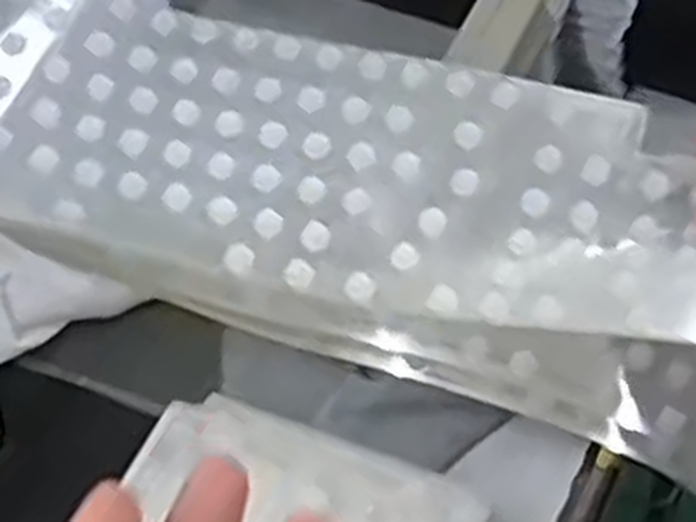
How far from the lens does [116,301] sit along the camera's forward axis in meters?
0.489

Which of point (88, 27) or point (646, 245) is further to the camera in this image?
point (88, 27)

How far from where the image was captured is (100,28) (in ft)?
1.563

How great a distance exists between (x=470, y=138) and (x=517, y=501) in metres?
0.140

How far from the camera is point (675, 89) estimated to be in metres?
0.556

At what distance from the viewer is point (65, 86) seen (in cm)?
46.5

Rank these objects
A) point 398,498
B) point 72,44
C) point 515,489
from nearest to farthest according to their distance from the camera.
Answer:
1. point 398,498
2. point 515,489
3. point 72,44

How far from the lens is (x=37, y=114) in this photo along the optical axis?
458 mm

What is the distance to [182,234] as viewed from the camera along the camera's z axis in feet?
1.395

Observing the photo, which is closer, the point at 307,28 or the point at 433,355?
the point at 433,355

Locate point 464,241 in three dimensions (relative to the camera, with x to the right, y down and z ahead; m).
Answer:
(0.044, -0.007, 0.409)

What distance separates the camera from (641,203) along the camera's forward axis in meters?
0.413

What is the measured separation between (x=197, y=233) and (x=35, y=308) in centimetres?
9.4

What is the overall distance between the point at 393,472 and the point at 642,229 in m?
0.128

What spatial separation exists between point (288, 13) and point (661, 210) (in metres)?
0.324

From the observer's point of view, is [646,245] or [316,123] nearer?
[646,245]

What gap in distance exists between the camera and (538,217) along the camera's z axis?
0.418m

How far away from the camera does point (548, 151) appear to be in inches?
16.70

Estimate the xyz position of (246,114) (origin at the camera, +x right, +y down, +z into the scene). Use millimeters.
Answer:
(-41, -60, 453)

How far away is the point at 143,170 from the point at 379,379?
0.125m

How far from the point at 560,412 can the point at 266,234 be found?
0.130m

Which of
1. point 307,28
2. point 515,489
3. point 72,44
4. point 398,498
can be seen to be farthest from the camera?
point 307,28

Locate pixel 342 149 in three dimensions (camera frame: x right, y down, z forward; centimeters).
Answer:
(-0.2, -4.4, 43.9)
